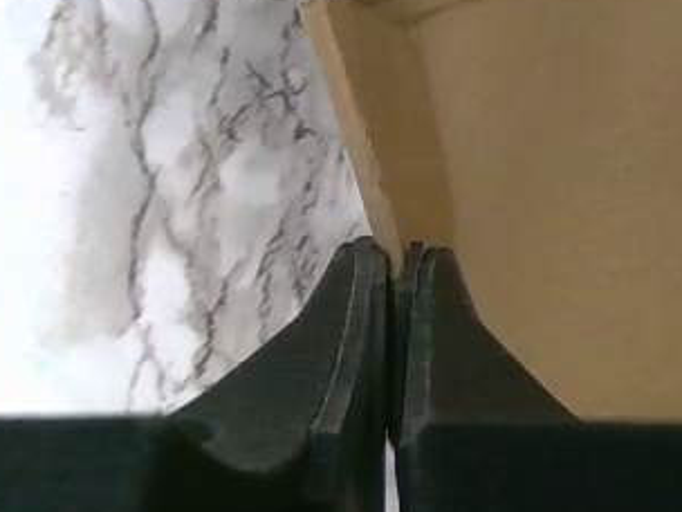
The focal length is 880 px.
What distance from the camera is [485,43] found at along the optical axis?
179 mm

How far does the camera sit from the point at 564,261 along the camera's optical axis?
0.185 m

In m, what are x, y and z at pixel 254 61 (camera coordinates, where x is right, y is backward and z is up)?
(-0.023, -0.236, 0.052)

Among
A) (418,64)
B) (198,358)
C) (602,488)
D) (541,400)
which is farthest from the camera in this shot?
(198,358)

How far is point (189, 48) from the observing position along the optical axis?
239 millimetres

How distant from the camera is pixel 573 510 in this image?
0.106 ft

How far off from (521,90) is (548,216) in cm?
2.7

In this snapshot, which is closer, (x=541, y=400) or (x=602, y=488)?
(x=602, y=488)

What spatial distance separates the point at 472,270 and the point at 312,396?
0.104m

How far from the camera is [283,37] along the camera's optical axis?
0.235 m

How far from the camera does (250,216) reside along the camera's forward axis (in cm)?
23.2

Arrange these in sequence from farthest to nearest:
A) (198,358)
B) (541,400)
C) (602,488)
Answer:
(198,358) → (541,400) → (602,488)

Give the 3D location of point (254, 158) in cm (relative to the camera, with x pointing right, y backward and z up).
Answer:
(-2.2, -23.3, 2.6)

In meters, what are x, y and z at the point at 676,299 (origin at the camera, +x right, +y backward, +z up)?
(0.072, -0.184, -0.010)

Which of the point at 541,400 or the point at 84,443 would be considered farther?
the point at 541,400

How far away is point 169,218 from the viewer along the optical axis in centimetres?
23.5

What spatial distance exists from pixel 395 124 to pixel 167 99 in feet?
0.338

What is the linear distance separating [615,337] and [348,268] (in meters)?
0.082

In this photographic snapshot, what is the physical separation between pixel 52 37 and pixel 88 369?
90mm

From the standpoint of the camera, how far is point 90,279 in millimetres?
237

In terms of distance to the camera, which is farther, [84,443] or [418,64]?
[418,64]

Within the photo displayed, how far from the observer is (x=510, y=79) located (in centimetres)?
18.0

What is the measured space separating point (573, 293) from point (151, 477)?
0.515 feet
